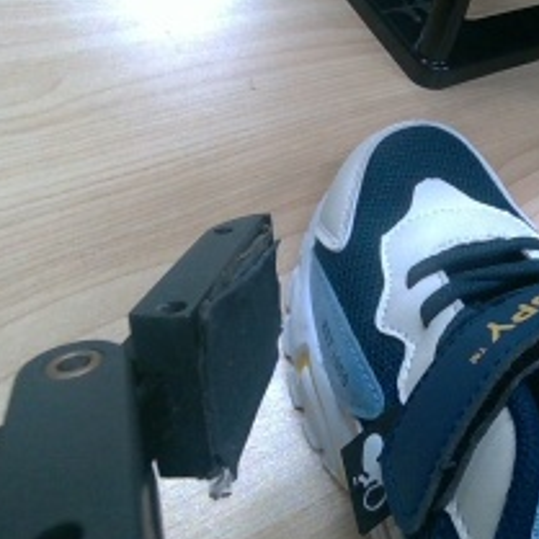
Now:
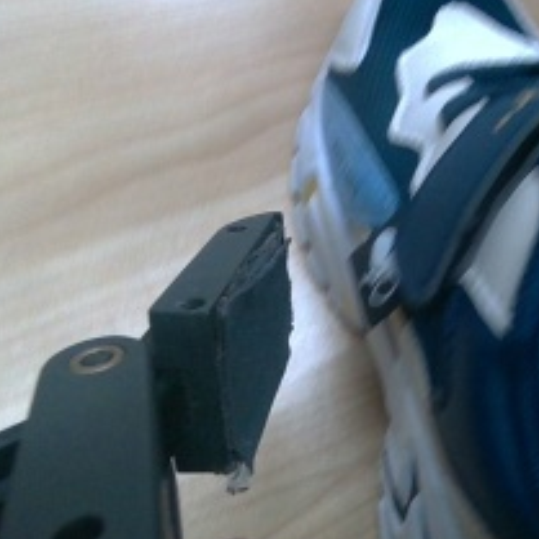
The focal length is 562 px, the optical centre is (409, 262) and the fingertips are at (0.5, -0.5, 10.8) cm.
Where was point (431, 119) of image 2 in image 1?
[414, 313]
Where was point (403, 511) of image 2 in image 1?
out of view
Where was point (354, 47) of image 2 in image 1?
[338, 230]
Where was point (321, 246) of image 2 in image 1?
[314, 414]
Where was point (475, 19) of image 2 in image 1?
[451, 196]
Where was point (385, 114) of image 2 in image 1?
[370, 302]
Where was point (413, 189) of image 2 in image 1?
[399, 390]
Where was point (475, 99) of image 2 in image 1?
[452, 300]
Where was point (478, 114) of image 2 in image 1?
[455, 325]
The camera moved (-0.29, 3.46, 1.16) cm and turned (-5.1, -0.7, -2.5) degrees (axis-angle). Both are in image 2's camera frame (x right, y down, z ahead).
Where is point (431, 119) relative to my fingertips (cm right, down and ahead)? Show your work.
In image 1: (414, 313)
Lens distortion: small
Corrected for the turn = (414, 313) rotated by (5.1, 0.7, 2.5) degrees = (420, 263)
Disparity in y = 263 - 119 = 144 px
Pixels from centre = 263 - 262 = 1 px
Depth = (focal length * move down - pixels from centre * move ahead) / disparity = (562 * 3.46 - 1 * 1.16) / 144 = (1944.52 - 1.16) / 144 = 1943.36 / 144 = 13.5 cm
Right of the camera = (x - centre x) * depth / focal length = (431 - 409) * 13.5 / 562 = 0.5 cm
Down from the camera = (y - centre y) * depth / focal length = (119 - 262) * 13.5 / 562 = -3.4 cm
From the fingertips = (right, down, depth) - fingertips = (0.5, -3.4, 13.5) - (0.5, -0.5, 10.8) = (0.0, -2.9, 2.7) cm
If I closed now, would that point be between the fingertips? no
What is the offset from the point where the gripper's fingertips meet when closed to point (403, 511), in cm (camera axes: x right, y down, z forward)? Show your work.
In image 1: out of view, so can't triangulate
Depth: about 13.3 cm
Right of the camera = (x - centre x) * depth / focal length = (403 - 409) * 13.3 / 562 = -0.1 cm
Down from the camera = (y - centre y) * depth / focal length = (511 - 262) * 13.3 / 562 = 5.9 cm
From the fingertips = (right, down, depth) - fingertips = (-0.1, 5.9, 13.3) - (0.5, -0.5, 10.8) = (-0.6, 6.4, 2.5) cm
If I closed now, would that point be between the fingertips? no
